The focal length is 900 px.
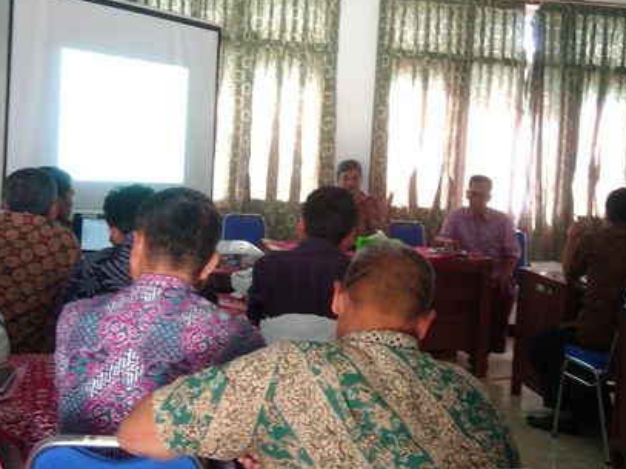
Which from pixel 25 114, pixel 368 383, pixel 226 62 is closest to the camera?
pixel 368 383

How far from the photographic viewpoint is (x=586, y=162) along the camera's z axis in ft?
24.4

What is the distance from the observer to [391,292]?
1637mm

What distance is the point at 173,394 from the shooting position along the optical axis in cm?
152

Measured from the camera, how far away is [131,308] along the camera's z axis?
6.27 feet

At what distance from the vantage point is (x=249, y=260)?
482 centimetres

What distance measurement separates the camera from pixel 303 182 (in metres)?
7.24

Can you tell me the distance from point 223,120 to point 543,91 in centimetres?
261

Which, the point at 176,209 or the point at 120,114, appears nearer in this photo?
the point at 176,209

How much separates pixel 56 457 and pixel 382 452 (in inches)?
22.4

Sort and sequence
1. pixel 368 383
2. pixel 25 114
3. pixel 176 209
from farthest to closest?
pixel 25 114 → pixel 176 209 → pixel 368 383

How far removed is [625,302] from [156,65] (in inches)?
143

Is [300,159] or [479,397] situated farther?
[300,159]

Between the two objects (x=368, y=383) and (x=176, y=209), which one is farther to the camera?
(x=176, y=209)

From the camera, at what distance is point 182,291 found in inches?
76.6

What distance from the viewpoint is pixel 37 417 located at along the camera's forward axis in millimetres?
2068

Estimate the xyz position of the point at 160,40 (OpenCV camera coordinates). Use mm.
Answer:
(-1065, -1359, 6351)

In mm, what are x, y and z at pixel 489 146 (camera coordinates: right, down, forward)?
(1448, -718, 7326)

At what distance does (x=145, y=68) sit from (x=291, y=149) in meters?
1.43

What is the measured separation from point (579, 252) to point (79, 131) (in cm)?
323

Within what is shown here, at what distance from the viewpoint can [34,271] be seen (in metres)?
3.17

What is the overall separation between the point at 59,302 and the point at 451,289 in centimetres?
327

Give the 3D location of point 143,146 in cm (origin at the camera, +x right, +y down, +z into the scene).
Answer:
(-117, -61, 632)
